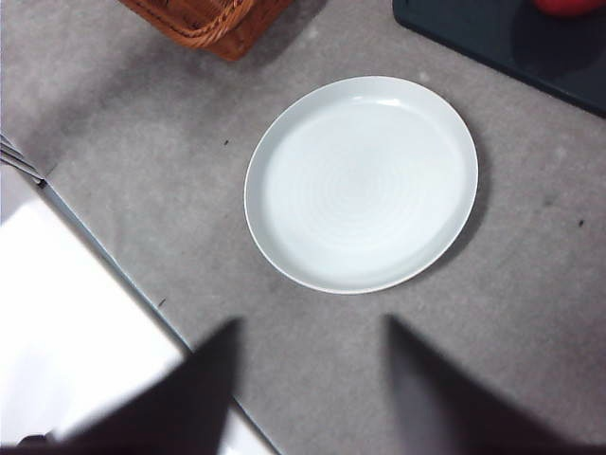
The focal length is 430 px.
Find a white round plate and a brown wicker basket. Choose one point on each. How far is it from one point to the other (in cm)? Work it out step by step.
White round plate: at (361, 185), depth ~ 34.8 cm
Brown wicker basket: at (225, 27), depth ~ 37.6 cm
Gap in the image plane ~ 18.2 cm
Depth gap = 37.6 - 34.8 = 2.8 cm
Straight-line distance = sqrt(gap in the image plane**2 + depth gap**2) = sqrt(18.2**2 + 2.8**2) = 18.4 cm
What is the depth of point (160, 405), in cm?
7.7
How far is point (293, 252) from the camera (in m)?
0.344
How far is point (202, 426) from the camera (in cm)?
8.8
